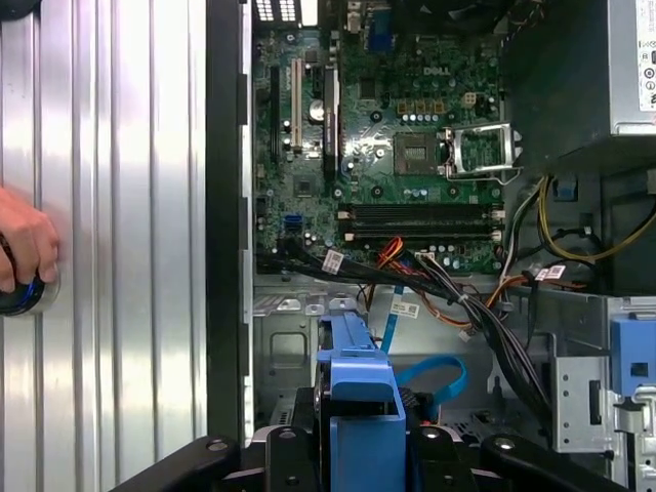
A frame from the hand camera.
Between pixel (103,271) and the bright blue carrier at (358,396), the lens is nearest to the bright blue carrier at (358,396).
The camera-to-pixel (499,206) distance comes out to 15 inches.
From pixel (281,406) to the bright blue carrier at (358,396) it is 12 inches.
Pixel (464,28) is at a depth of 14 inches.
